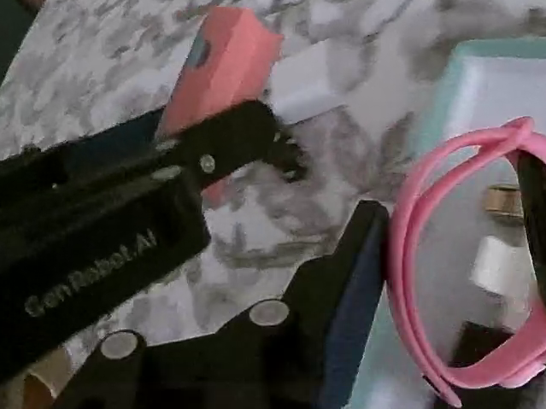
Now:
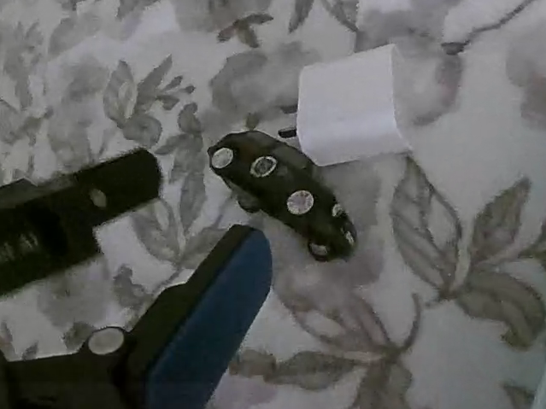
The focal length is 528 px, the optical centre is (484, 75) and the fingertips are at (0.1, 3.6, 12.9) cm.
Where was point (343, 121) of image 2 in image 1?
[298, 91]
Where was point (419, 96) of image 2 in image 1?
[349, 71]
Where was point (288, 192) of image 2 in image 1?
[271, 142]
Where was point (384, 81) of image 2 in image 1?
[321, 61]
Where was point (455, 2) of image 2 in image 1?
[367, 7]
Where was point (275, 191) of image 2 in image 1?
[258, 137]
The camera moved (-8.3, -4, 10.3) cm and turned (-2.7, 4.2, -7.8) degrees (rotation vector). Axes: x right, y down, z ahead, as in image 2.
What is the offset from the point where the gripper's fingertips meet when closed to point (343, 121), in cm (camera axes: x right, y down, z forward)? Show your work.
Same point in image 1: (298, 91)
Lens distortion: too large to triangulate
Estimated depth ~ 19.2 cm
Right of the camera ~ -5.3 cm
Down from the camera ~ 1.7 cm
Offset = (right, down, depth) - fingertips = (-5.3, 1.7, 19.2) - (0.1, 3.6, 12.9) = (-5.4, -1.9, 6.3) cm
Between the fingers? no
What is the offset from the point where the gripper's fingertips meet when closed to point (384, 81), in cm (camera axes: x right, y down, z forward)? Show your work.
Same point in image 1: (321, 61)
Lens distortion: too large to triangulate
Estimated depth ~ 20.1 cm
Right of the camera = (x - centre x) * depth / focal length = (384 - 484) * 20.1 / 528 = -3.8 cm
Down from the camera = (y - centre y) * depth / focal length = (81 - 75) * 20.1 / 528 = 0.2 cm
Offset = (right, down, depth) - fingertips = (-3.8, 0.2, 20.1) - (0.1, 3.6, 12.9) = (-3.9, -3.4, 7.2) cm
Between the fingers? no
